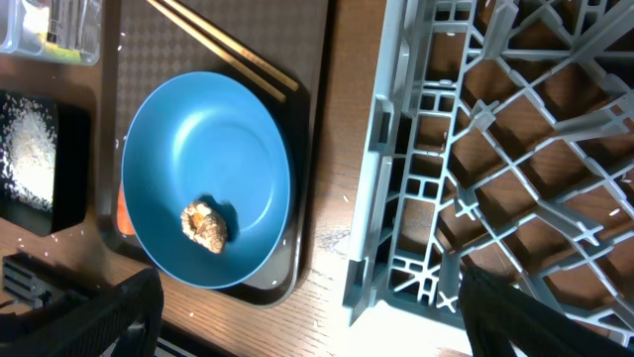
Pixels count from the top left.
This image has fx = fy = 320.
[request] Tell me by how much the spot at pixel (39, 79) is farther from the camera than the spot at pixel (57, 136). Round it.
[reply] The gap is 8 cm.
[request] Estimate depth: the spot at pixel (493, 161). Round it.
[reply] The spot at pixel (493, 161) sits about 24 cm away.
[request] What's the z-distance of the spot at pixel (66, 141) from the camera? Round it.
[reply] Approximately 41 cm.
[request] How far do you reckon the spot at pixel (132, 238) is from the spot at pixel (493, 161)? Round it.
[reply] Best guess: 42 cm.
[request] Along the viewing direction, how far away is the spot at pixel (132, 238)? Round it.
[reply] Around 42 cm.
